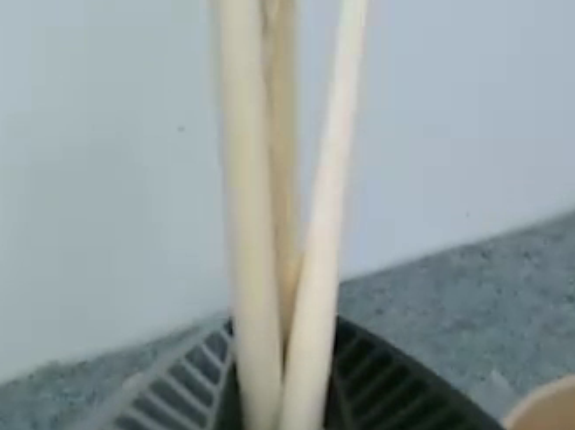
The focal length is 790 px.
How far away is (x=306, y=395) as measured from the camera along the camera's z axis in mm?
114

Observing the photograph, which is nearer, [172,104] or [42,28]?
[42,28]

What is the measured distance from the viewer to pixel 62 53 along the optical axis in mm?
346

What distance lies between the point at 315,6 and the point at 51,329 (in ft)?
0.703

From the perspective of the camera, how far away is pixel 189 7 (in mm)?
364

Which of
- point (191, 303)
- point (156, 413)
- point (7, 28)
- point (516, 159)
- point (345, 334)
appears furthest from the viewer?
point (516, 159)

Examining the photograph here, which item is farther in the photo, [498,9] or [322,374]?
[498,9]

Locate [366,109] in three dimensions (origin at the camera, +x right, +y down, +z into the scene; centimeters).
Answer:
(4.6, -6.2, 45.5)

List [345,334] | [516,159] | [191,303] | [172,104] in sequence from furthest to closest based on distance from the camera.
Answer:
[516,159]
[191,303]
[172,104]
[345,334]

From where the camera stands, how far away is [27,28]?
33.3cm

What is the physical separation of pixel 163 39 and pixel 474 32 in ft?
0.662

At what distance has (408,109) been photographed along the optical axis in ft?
1.553

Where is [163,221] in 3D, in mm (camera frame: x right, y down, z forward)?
(-65, 3, 420)

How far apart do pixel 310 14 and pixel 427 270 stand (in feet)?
0.726

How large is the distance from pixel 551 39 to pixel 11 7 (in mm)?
343

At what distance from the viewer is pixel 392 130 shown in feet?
1.561

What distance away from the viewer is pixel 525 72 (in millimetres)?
515

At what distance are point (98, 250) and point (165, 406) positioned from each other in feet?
1.036

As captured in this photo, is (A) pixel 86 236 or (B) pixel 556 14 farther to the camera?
(B) pixel 556 14

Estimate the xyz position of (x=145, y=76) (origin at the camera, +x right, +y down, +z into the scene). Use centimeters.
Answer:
(-6.6, -6.5, 37.1)

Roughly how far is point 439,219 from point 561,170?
124 millimetres

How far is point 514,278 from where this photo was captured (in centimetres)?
55.1

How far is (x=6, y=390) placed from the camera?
0.417 metres
